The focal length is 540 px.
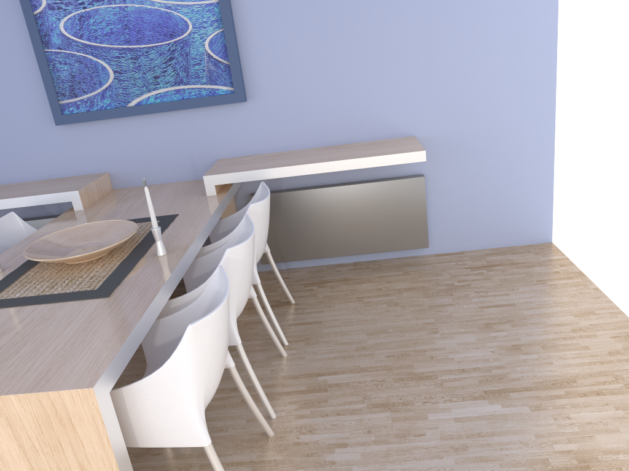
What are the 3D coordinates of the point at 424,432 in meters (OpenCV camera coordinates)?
(0.44, 0.79, 2.17)

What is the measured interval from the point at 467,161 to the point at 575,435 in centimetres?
196

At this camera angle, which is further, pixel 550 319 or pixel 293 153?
pixel 293 153

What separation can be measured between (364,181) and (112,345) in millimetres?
2250

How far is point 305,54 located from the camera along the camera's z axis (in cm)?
337

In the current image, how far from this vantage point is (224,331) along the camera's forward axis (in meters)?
1.78

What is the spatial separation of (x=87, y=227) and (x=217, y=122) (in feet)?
3.96

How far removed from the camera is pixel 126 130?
11.8 feet

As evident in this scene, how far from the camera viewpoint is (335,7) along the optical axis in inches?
129

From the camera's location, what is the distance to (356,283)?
3515 mm

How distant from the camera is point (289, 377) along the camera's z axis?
264 centimetres

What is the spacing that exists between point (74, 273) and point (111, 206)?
106 centimetres

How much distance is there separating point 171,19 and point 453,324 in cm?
241

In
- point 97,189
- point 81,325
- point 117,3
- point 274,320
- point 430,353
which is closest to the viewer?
point 81,325

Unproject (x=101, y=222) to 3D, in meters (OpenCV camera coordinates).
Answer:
(-1.06, -0.07, 2.70)

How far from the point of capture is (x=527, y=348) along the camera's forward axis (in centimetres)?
261

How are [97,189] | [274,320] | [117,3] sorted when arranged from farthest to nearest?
[97,189] > [117,3] > [274,320]

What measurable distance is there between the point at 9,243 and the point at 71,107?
0.95 meters

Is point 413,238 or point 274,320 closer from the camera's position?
point 274,320

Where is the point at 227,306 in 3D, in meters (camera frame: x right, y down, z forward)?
(-0.29, 0.24, 1.80)

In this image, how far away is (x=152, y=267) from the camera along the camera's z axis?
225 cm

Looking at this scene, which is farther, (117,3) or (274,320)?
(117,3)

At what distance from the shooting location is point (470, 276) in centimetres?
340
